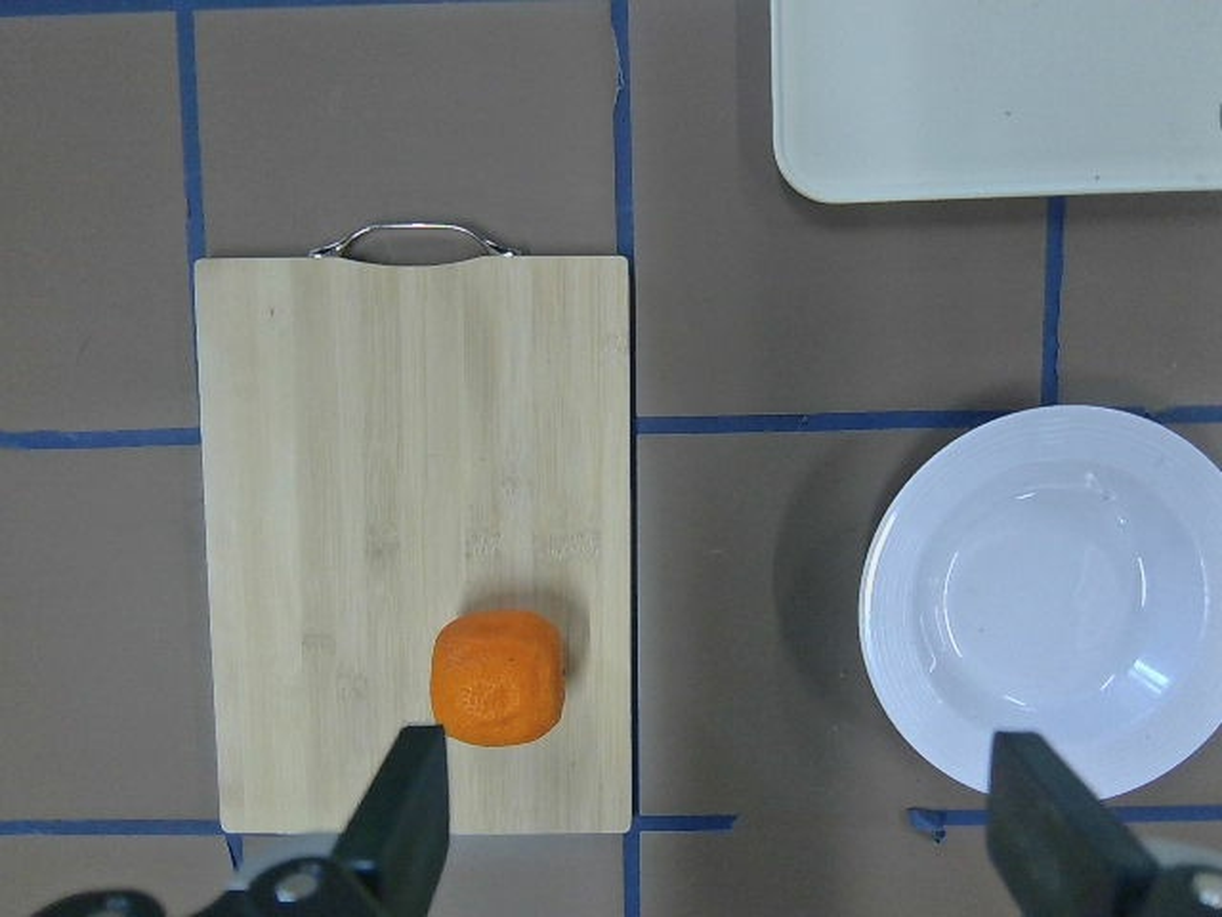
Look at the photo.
i wonder if the orange at [499, 660] is wider than 100mm
Return a boolean. False
What is the depth value of the white round plate at [1041, 577]? Roughly is fine. That's 517mm.
what is distance of the bamboo cutting board at [417, 447] to the camera
Roughly is fine. Roughly 510mm.
